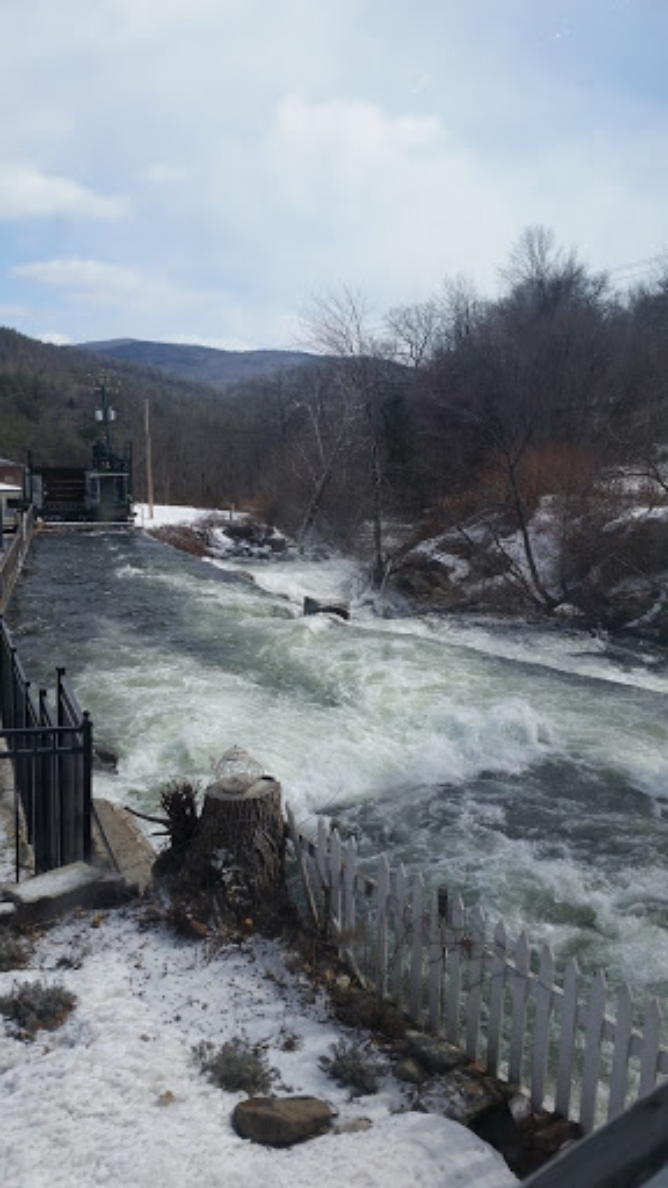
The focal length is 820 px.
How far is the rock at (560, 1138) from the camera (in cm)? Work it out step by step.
Edge pixels: (537, 1149), (576, 1123)
True size ≈ 20.5 cm
Size in the image = √((576 − 537)² + (1149 − 1123)²) = 47 px
Distance = focal length × true size ÷ size in the image = 820 × 20.5 ÷ 47 = 357.7 cm
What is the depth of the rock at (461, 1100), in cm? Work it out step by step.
Edge pixels: (419, 1096), (502, 1096)
True size ≈ 38.0 cm
Size in the image = 502 − 419 = 83 px
Distance = focal length × true size ÷ size in the image = 820 × 38.0 ÷ 83 = 375.4 cm
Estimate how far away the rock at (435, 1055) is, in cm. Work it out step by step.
Edge pixels: (407, 1031), (464, 1064)
True size ≈ 32.1 cm
Size in the image = √((464 − 407)² + (1064 − 1031)²) = 66 px
Distance = focal length × true size ÷ size in the image = 820 × 32.1 ÷ 66 = 398.8 cm
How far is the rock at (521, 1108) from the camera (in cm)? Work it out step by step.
Edge pixels: (519, 1094), (519, 1125)
True size ≈ 14.3 cm
Size in the image = 1125 − 1094 = 31 px
Distance = focal length × true size ÷ size in the image = 820 × 14.3 ÷ 31 = 378.3 cm
